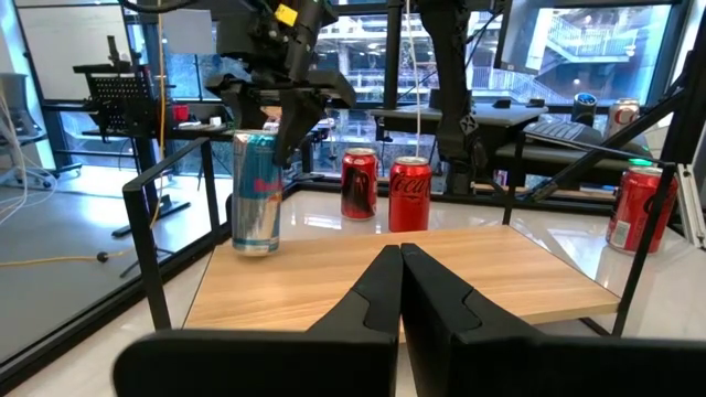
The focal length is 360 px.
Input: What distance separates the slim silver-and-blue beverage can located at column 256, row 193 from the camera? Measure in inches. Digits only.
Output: 14.6
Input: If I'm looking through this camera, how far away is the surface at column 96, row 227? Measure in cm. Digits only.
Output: 267.3
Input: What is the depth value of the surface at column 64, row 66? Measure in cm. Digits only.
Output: 327.4
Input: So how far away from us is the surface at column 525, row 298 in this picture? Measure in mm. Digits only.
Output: 327
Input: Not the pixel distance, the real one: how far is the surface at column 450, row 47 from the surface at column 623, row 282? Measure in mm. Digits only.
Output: 445
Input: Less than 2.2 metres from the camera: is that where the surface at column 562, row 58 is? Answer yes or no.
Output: no
